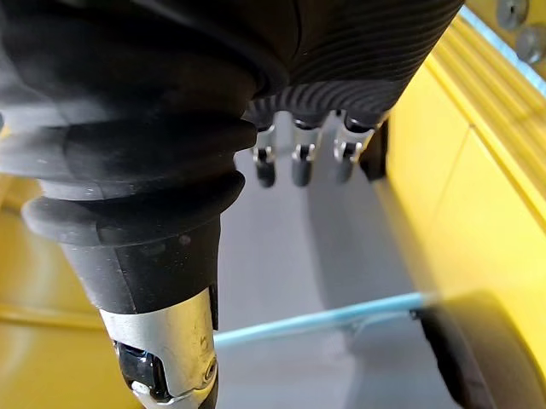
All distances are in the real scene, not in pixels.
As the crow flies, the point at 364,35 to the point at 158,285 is 8.4 cm.
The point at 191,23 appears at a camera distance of 4.2 cm.
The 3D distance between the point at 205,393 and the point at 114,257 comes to 6.9 cm.
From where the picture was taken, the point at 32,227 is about 5.8 cm away.
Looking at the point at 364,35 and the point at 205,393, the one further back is the point at 205,393.
